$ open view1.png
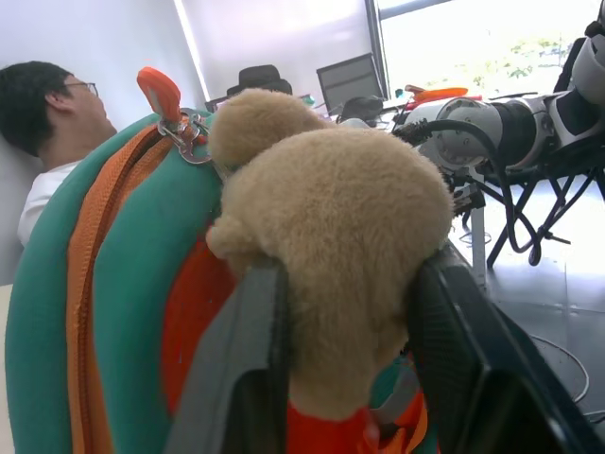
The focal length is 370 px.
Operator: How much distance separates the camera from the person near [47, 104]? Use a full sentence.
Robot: Relative to the camera, the person near [47, 104] sits at a depth of 0.864 m.
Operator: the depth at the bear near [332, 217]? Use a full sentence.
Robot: The distance between the lens and the bear near [332, 217] is 0.079 m.
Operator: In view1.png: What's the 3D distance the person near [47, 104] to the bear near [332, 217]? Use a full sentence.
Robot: Taking depth into account, the person near [47, 104] and the bear near [332, 217] are 1.033 m apart.
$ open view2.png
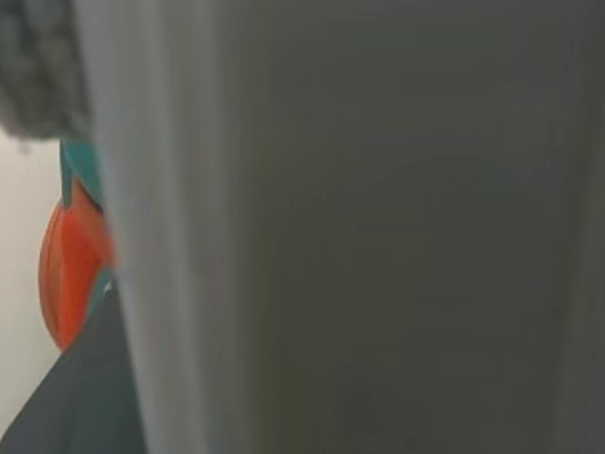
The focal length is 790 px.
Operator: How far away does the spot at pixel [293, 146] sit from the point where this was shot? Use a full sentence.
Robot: Measured from the camera, the spot at pixel [293, 146] is 0.053 m away.
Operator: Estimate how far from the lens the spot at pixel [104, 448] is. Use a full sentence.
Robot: The range from the camera to the spot at pixel [104, 448] is 0.064 m.
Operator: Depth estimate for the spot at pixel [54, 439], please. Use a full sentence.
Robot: The spot at pixel [54, 439] sits 0.065 m from the camera.
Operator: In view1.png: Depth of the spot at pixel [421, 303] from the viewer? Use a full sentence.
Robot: The range from the camera to the spot at pixel [421, 303] is 0.076 m.
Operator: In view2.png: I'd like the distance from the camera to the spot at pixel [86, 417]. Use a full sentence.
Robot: In camera coordinates, the spot at pixel [86, 417] has a depth of 0.066 m.
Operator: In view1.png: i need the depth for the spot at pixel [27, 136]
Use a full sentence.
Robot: The spot at pixel [27, 136] sits 0.872 m from the camera.
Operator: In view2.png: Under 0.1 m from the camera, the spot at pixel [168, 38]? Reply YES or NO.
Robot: YES
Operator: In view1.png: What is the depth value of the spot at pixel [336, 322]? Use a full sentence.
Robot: The spot at pixel [336, 322] has a depth from the camera of 0.080 m.
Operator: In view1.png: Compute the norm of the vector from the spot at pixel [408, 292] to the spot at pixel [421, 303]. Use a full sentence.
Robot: The straight-line distance between the spot at pixel [408, 292] and the spot at pixel [421, 303] is 0.006 m.
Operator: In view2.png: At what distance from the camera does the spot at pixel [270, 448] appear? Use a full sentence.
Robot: The distance from the camera to the spot at pixel [270, 448] is 0.060 m.
